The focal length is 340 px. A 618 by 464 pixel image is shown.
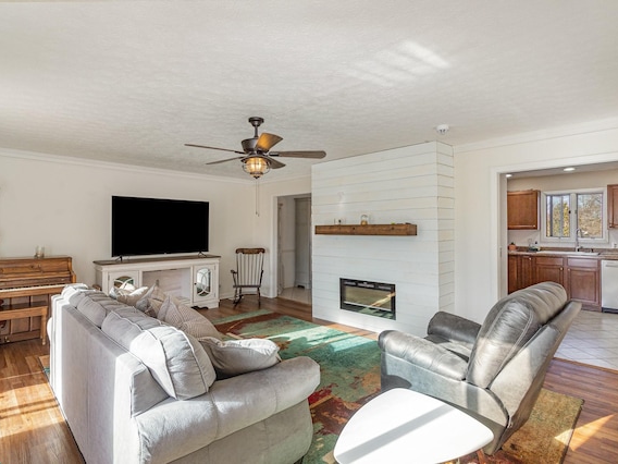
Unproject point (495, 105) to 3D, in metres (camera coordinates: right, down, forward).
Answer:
(1.64, -1.11, 2.97)

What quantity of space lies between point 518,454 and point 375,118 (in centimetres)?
285

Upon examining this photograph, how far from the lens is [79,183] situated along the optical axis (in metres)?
5.22

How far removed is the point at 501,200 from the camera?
169 inches

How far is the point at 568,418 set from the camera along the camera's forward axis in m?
2.54

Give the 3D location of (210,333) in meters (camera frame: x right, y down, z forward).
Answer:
(-0.70, 0.73, 2.43)

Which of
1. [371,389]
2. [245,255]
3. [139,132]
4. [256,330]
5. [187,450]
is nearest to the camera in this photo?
[187,450]

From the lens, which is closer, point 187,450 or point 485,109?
point 187,450

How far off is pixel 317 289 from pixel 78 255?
12.2ft

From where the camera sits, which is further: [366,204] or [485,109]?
[366,204]

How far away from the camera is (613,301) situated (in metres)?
5.44

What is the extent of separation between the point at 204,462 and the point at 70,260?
4333mm

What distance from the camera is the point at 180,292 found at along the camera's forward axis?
20.3 ft

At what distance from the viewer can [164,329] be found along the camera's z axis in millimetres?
1705

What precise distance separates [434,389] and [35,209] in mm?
5539

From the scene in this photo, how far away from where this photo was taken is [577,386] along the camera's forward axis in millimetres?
3087

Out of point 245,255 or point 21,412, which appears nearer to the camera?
point 21,412

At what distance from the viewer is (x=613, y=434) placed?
7.76ft

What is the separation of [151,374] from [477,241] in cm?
396

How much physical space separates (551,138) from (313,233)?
10.9 ft

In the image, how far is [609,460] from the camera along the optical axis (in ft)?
6.89

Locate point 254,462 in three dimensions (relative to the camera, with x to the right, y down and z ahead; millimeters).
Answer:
(-279, 1171, 1729)

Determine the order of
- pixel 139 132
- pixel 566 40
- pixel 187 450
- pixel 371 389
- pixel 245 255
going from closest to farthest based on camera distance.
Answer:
pixel 187 450 < pixel 566 40 < pixel 371 389 < pixel 139 132 < pixel 245 255
